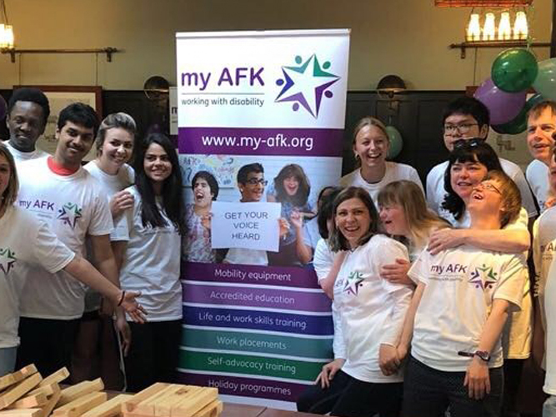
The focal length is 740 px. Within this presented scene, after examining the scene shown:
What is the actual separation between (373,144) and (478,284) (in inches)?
35.5

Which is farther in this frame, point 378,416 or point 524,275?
point 378,416

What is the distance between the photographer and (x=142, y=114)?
886 centimetres

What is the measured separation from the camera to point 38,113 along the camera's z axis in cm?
334

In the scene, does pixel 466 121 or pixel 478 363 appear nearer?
pixel 478 363

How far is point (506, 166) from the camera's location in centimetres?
326

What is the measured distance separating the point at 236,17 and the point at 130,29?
1.38m

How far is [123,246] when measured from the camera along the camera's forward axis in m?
3.27

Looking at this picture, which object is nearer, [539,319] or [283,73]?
[539,319]

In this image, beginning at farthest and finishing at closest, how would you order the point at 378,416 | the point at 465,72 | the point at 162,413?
the point at 465,72 → the point at 378,416 → the point at 162,413

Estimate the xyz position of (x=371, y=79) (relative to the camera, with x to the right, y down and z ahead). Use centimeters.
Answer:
(106, -147, 851)

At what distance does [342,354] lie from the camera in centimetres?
308

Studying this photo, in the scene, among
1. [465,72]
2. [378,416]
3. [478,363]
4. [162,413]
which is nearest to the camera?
[162,413]

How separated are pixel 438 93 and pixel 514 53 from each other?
3.76m

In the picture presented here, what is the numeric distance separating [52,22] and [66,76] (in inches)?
27.3

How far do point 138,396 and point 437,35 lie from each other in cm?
726

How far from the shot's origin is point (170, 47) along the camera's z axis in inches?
350

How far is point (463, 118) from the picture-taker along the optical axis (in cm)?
333

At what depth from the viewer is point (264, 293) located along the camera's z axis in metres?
3.39

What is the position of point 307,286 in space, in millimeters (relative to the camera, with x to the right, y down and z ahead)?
(130, 350, 3324)

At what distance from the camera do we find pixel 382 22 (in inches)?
333

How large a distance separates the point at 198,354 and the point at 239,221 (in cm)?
67

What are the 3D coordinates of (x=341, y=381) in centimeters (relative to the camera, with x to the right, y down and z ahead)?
(25, 70, 299)
